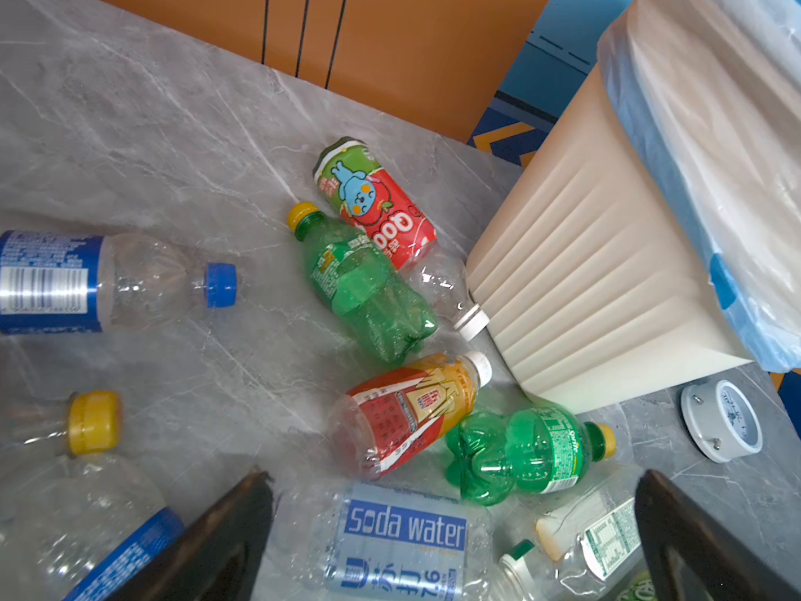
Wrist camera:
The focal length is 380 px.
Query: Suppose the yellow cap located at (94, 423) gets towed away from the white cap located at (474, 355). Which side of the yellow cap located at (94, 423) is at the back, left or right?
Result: right
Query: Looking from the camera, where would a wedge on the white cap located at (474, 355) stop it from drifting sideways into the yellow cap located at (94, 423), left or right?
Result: left
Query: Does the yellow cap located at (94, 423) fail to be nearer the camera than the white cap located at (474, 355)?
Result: no
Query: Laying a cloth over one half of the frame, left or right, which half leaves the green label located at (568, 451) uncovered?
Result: left
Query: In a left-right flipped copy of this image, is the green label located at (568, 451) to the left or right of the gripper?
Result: left
